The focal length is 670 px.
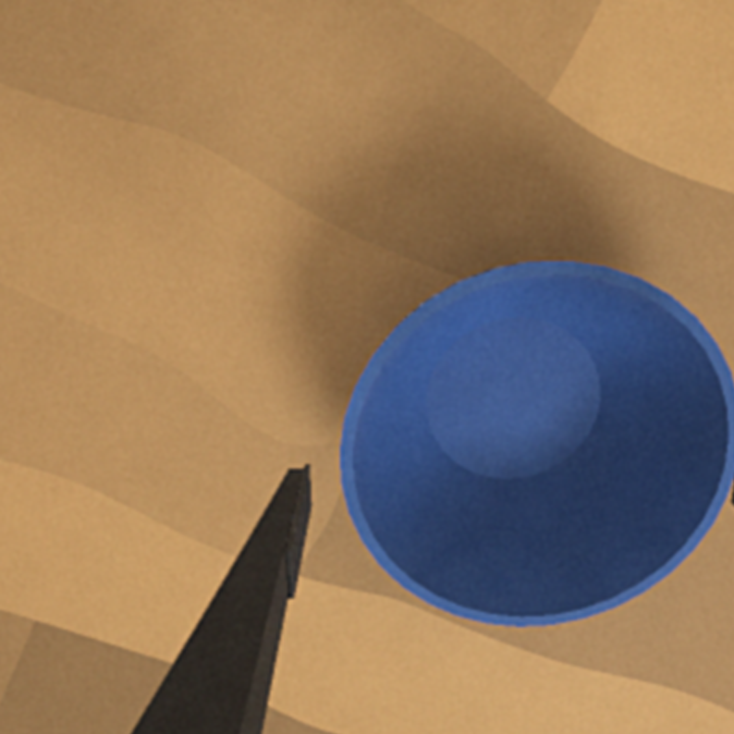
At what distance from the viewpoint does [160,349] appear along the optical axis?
0.185m

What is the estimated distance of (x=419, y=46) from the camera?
0.155m

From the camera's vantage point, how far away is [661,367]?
0.168m

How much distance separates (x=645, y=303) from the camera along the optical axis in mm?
151

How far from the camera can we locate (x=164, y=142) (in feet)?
0.540

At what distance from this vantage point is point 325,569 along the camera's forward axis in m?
0.212

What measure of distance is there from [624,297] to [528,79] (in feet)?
0.194

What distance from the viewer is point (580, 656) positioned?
0.738 feet

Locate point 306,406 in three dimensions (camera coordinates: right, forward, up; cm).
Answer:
(-1.7, 19.2, -1.0)

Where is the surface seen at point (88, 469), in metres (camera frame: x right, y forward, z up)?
(-0.079, 0.199, -0.028)

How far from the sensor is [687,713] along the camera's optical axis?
0.234 metres

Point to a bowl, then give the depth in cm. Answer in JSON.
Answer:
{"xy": [541, 443], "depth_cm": 19.2}
